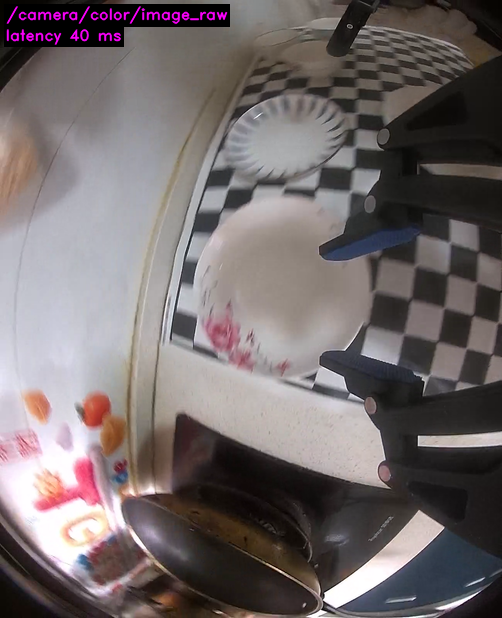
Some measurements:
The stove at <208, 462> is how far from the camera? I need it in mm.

I'd say 355 mm.

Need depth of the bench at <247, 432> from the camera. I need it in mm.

That's 335 mm.

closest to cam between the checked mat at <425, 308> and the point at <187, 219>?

The checked mat at <425, 308>, it seems.

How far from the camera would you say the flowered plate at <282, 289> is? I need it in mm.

The depth is 310 mm.

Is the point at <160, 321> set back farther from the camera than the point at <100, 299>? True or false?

True.

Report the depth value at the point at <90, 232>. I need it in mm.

It's roughly 230 mm from the lens.

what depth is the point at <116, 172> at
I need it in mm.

Around 232 mm.

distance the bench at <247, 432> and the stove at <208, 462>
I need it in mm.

approx 115 mm

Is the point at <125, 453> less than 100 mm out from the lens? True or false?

False.

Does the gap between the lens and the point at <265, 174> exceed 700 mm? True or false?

False.

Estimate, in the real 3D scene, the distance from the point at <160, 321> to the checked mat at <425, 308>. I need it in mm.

approx 406 mm

